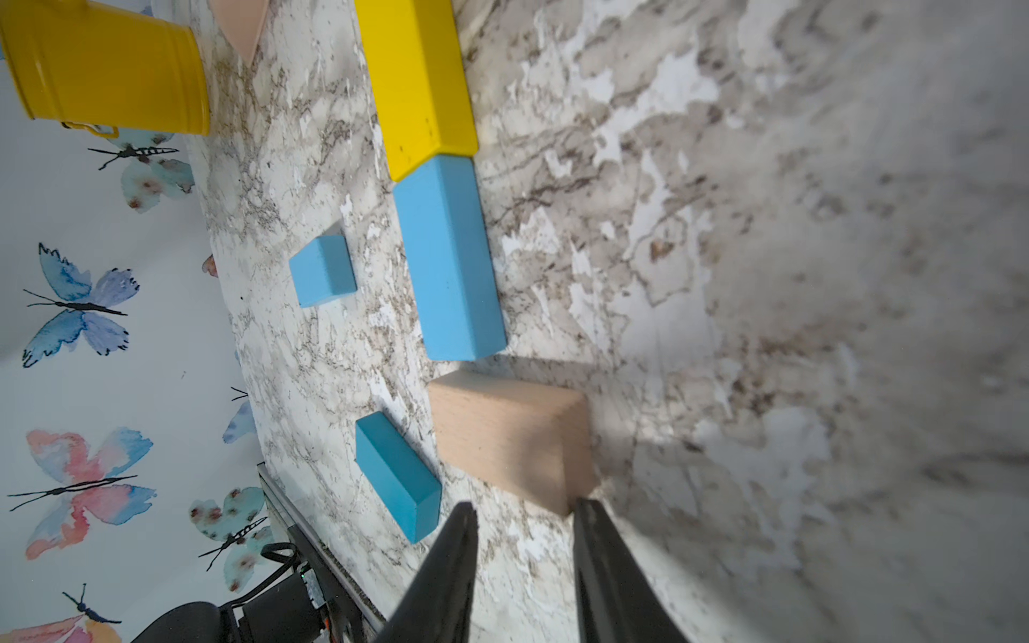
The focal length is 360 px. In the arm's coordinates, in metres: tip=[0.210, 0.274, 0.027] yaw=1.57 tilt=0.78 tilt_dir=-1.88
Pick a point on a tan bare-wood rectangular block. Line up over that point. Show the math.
Tan bare-wood rectangular block: at (512, 440)
Going straight down, the gripper lands at: (539, 507)
Offset right in the picture ≈ -0.010 m
Offset up in the picture ≈ 0.016 m
Picture right, in the arm's axes = (cos(yaw), sin(yaw)) = (cos(1.57), sin(1.57)) = (0.001, 1.000)
Picture up, in the arm's axes = (-sin(yaw), cos(yaw)) = (-1.000, 0.001)
Move = offset right * picture right + offset up * picture up = -0.010 * (0.001, 1.000) + 0.016 * (-1.000, 0.001) = (-0.016, -0.010) m
New position = tip + move = (0.210, 0.274) + (-0.016, -0.010) = (0.194, 0.264) m
Length of the move = sqrt((-0.016)^2 + (-0.010)^2) = 0.019 m
Lined up before the move (within 0.02 m)? 0.019 < 0.02, so yes
